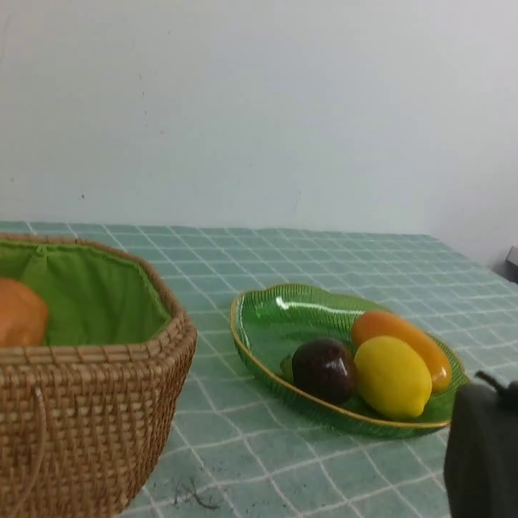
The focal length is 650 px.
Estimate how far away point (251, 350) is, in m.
0.620
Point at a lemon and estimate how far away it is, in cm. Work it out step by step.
Position in the image: (394, 378)
Endpoints: (358, 377), (430, 377)
Size in the image = 430 - 358 = 72 px
True size: about 6.2 cm
Depth = focal length * true size / size in the image = 650 * 6.2 / 72 = 56.0 cm
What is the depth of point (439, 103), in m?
1.044
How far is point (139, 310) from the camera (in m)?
0.450
